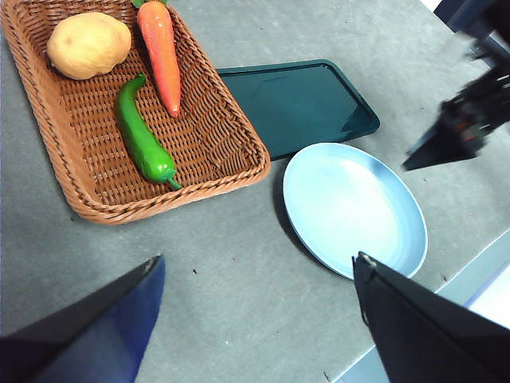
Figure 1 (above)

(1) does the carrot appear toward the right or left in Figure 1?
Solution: left
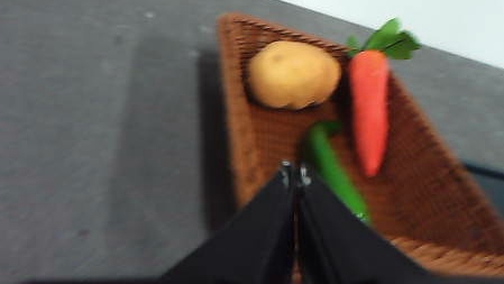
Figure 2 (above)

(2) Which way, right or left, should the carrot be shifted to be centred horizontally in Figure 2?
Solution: left
